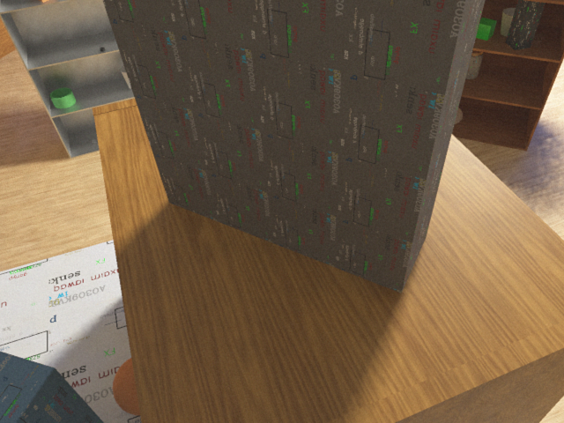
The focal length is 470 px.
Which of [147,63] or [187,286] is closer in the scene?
[147,63]

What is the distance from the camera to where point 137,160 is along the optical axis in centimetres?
44.4

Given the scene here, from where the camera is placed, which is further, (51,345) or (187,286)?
(51,345)

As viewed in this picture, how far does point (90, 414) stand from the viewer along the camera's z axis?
452 millimetres

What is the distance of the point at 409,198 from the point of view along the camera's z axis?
26.2cm

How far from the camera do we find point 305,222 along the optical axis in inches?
12.78

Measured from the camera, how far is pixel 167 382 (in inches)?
11.46

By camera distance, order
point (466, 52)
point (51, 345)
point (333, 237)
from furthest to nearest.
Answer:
1. point (51, 345)
2. point (333, 237)
3. point (466, 52)

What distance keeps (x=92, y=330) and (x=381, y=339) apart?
18.50 inches

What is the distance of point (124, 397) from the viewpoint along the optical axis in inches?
20.24

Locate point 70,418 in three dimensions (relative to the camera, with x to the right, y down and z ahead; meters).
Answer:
(-0.188, 0.183, 0.423)

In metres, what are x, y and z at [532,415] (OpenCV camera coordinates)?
(0.219, 0.178, 0.402)

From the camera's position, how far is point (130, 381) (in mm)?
516

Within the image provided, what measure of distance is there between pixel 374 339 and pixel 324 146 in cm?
13.0

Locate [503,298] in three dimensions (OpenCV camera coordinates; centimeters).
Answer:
(15.2, 6.0, 31.7)

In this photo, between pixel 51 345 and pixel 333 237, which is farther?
pixel 51 345

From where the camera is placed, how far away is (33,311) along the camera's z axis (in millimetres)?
665

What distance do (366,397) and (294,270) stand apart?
104 millimetres

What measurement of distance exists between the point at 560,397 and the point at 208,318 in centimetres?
31.0

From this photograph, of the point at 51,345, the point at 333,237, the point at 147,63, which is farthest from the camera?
the point at 51,345

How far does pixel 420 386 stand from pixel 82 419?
32.6 cm

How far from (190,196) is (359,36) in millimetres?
208

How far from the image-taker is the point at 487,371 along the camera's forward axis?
0.923ft
